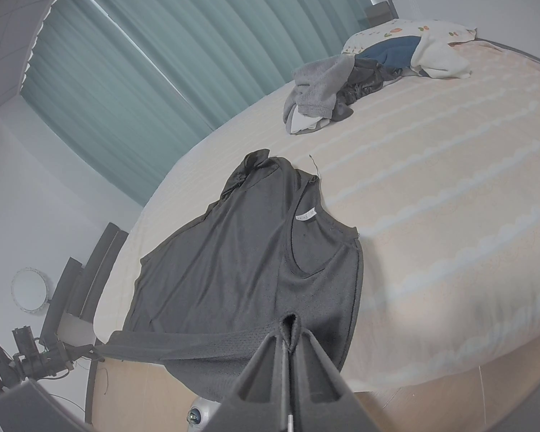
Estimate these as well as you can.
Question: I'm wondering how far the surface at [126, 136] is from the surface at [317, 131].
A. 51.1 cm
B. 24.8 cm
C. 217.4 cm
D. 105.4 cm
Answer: C

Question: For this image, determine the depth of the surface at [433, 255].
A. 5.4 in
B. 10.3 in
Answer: A

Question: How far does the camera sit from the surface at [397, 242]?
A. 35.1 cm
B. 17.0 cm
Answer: B

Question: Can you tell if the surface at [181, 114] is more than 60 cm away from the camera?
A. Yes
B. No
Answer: A

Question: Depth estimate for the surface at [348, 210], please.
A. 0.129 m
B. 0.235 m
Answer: B

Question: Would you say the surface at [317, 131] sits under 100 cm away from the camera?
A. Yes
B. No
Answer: A

